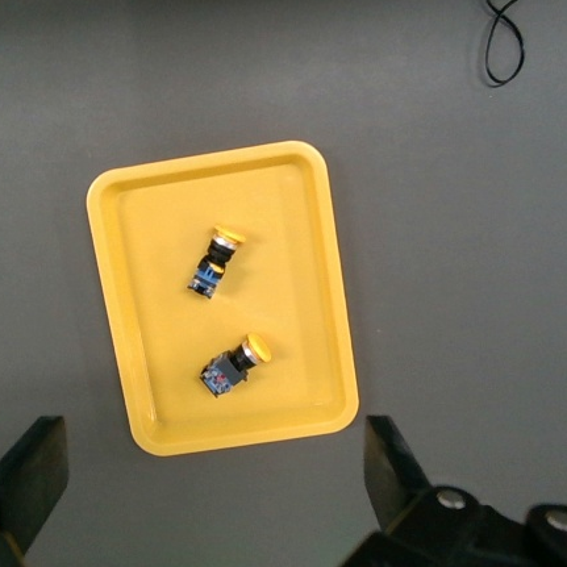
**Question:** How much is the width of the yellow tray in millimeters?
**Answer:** 262

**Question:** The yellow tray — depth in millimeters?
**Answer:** 585

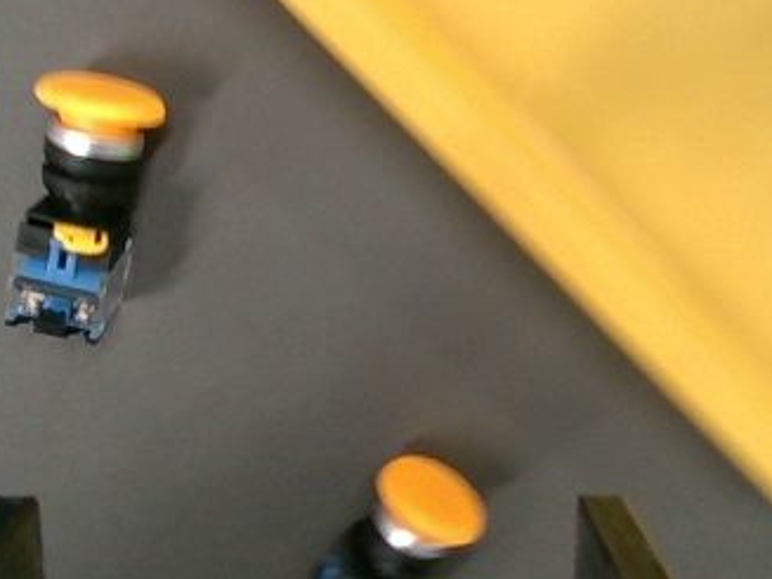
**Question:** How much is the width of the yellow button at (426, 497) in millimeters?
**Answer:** 39

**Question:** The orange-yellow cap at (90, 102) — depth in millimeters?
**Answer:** 266

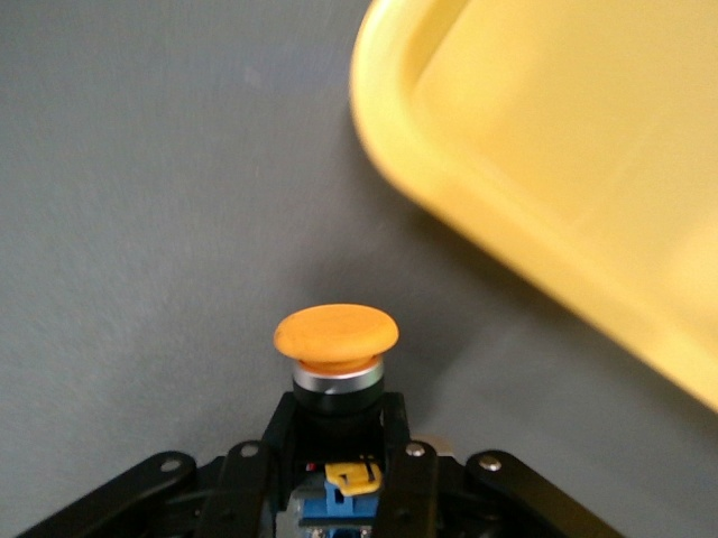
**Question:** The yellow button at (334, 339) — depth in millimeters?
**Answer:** 133

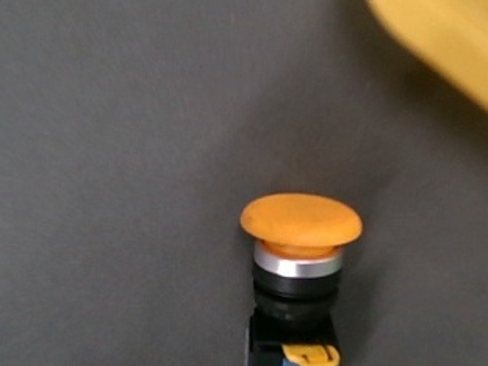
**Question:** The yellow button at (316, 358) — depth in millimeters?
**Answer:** 187

